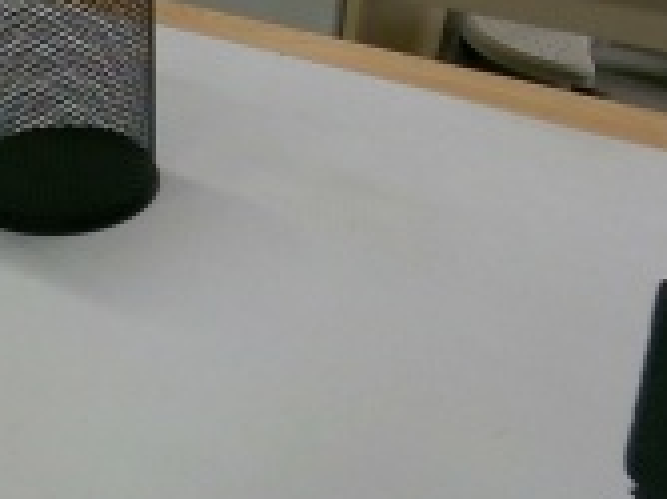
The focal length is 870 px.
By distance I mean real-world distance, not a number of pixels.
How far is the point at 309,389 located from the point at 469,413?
0.155 feet

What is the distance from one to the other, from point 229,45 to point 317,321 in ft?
0.83

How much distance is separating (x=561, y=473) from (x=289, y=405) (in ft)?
0.25

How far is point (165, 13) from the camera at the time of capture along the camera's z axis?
589mm

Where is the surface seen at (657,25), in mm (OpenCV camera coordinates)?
(478, -339, 1435)

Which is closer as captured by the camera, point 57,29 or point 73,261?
point 57,29

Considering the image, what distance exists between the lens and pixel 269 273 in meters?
0.32

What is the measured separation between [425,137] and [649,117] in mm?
156

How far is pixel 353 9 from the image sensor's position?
5.201ft

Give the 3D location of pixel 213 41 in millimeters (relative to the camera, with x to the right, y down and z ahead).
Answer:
(-70, -121, 503)

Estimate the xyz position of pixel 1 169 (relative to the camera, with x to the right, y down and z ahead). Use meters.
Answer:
(-0.123, -0.030, 0.307)

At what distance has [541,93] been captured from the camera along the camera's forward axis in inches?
20.88

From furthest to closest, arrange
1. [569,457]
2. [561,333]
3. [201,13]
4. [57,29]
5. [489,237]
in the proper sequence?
[201,13]
[489,237]
[561,333]
[57,29]
[569,457]

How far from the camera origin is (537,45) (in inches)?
79.68

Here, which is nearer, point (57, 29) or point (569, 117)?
point (57, 29)

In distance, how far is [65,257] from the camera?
1.014 feet

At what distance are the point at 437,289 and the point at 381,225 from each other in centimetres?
4.4

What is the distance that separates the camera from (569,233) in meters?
0.36

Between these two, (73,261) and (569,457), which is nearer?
(569,457)

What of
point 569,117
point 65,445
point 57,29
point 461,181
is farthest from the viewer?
point 569,117

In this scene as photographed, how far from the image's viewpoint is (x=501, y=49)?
2.03 metres

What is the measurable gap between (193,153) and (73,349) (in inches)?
5.56

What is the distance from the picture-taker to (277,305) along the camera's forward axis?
0.30 m
